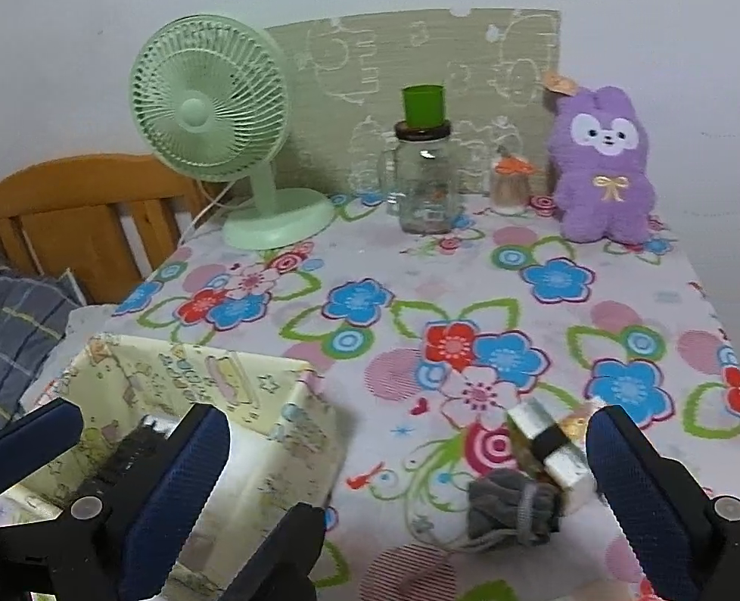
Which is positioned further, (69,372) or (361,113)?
(361,113)

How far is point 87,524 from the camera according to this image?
6.9cm

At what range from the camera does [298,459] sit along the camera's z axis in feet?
0.842

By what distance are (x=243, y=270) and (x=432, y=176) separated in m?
0.268

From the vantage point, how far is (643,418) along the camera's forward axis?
1.041 ft

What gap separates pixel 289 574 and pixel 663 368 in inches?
15.19

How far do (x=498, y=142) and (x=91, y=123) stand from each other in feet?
2.606

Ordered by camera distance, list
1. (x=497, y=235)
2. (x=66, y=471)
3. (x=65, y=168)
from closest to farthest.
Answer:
(x=66, y=471)
(x=497, y=235)
(x=65, y=168)

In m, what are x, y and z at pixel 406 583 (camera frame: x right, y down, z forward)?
(0.019, 0.176, 0.251)

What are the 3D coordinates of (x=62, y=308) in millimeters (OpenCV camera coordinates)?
(-711, 25, 905)

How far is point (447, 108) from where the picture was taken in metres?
0.637

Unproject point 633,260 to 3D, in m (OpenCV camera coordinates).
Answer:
(0.317, -0.046, 0.496)

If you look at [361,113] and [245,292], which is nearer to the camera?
[245,292]

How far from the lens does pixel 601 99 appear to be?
0.537 metres

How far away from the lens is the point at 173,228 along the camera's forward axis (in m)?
0.868

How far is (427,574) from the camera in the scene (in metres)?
0.253

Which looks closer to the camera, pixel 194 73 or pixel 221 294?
pixel 194 73

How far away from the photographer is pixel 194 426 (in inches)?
4.02

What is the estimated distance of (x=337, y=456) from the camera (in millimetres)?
321

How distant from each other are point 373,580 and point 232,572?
0.350 ft

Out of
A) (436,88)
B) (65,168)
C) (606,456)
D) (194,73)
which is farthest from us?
(65,168)

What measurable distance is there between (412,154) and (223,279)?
11.19 inches

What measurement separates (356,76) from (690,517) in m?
0.693
